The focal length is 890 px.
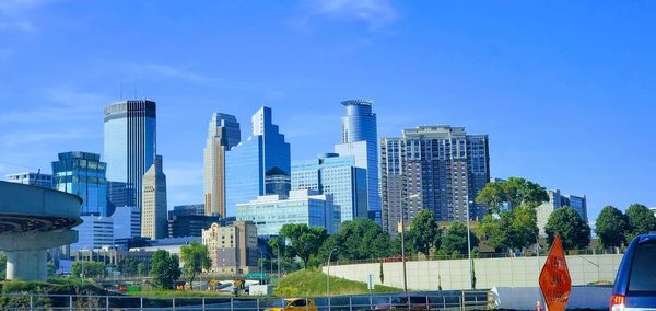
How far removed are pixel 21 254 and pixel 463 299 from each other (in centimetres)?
4276

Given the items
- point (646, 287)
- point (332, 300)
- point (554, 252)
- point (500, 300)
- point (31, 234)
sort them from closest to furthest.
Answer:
point (646, 287) → point (554, 252) → point (500, 300) → point (332, 300) → point (31, 234)

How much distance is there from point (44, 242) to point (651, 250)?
71.1 metres

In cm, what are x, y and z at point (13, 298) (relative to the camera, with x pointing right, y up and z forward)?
(-2047, -929, 5825)

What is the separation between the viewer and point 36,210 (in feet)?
182

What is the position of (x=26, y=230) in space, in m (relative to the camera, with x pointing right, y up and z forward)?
(-24.58, -6.11, 73.00)

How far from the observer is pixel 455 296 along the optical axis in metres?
53.9

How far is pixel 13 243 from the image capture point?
7544cm

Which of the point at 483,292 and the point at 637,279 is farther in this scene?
the point at 483,292

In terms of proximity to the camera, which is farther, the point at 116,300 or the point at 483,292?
the point at 116,300

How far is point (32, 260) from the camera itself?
75.9m

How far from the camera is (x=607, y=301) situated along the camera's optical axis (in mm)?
48250

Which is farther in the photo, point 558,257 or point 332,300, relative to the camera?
point 332,300

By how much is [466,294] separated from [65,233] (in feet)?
127

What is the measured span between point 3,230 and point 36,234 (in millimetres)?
4707

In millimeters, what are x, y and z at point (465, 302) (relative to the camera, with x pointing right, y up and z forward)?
(7635, -8183, 49781)

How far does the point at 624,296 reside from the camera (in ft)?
37.3

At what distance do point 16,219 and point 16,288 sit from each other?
8373 mm

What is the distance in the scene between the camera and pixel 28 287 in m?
66.4

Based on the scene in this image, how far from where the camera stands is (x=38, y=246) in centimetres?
7650

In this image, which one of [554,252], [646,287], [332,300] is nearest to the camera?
[646,287]

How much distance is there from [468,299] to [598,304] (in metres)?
10.7

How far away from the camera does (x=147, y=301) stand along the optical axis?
7038cm
